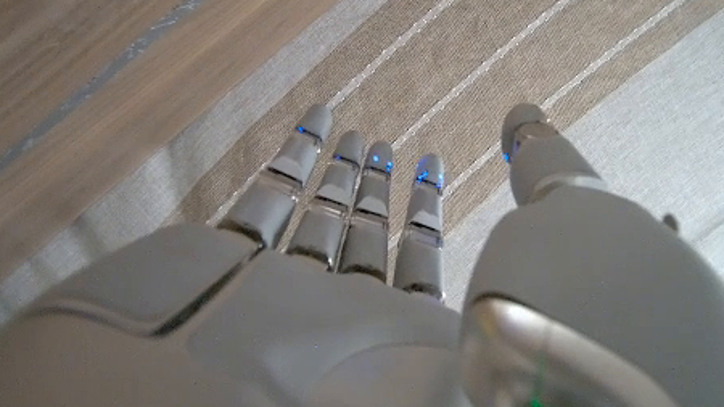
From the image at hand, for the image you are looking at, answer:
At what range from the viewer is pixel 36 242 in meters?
0.527

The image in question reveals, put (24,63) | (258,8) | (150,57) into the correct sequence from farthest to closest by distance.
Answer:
(258,8) > (150,57) > (24,63)

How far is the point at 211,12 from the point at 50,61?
120 mm

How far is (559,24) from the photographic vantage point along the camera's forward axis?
0.513 meters

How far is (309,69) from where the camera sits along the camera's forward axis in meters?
0.515

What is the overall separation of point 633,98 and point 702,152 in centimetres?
16.1

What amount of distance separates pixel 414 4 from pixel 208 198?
1.315 ft

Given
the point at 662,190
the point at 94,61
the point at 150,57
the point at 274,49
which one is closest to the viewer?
the point at 94,61

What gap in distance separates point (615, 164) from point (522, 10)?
0.281m

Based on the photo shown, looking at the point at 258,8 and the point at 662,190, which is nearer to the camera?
the point at 258,8

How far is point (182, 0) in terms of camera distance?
0.871ft

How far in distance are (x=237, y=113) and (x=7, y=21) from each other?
338 mm

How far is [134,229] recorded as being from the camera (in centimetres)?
54.9

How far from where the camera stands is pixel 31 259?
553mm

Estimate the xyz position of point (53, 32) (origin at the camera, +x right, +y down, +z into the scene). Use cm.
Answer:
(-17.2, -9.0, 21.2)

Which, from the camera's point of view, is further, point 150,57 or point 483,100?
point 483,100

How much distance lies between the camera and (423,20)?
508mm

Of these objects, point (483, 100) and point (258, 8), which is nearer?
point (258, 8)

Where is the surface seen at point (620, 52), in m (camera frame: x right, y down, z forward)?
(0.409, -0.221, 0.523)

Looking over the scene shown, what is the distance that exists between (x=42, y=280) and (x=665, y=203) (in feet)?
3.242

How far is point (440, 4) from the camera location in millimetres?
505

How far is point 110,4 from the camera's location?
221mm

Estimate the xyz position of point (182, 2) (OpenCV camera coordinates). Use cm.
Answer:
(-13.0, -13.7, 26.7)
